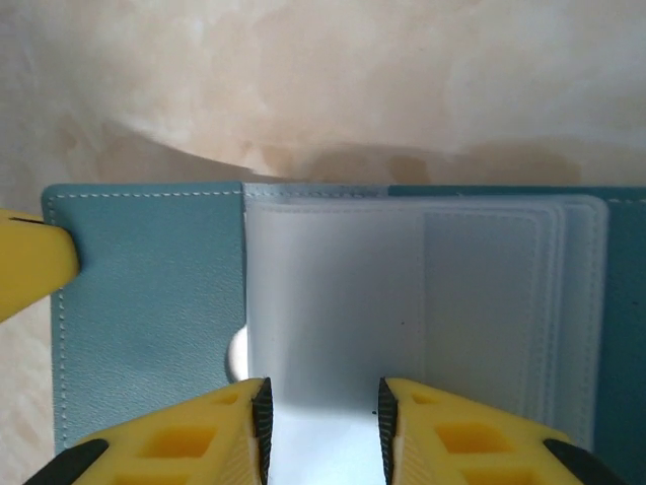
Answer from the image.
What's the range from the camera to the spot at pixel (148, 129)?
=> around 0.131m
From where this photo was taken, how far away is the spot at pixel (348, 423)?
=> around 0.100m
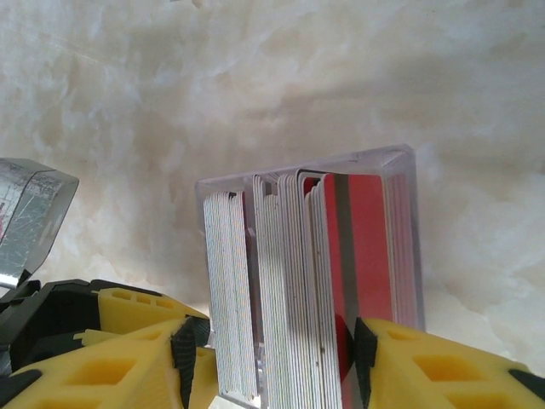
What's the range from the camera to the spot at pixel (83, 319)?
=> around 0.167m
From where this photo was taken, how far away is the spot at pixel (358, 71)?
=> around 0.166m
